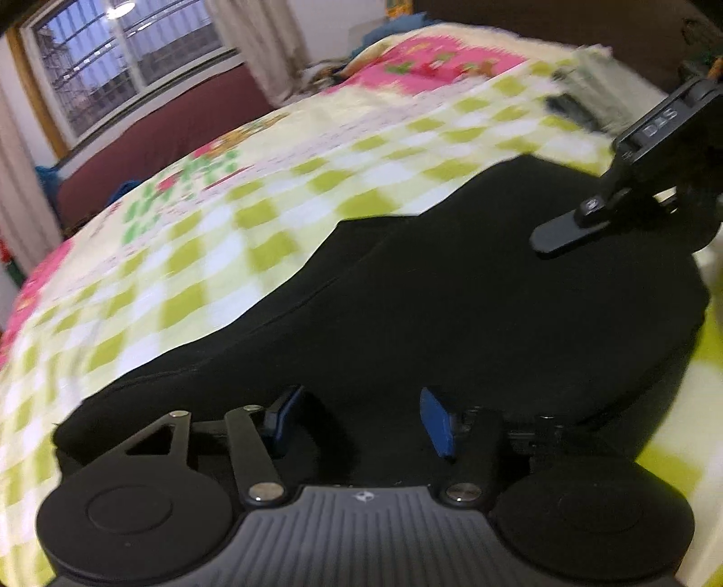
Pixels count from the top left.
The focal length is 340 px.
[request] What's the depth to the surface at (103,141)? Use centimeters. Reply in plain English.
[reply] 140 cm, roughly.
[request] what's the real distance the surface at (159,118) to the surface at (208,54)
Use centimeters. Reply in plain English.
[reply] Around 52 cm, point to point.
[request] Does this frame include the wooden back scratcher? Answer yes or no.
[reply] no
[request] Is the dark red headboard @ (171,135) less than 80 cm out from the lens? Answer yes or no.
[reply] no
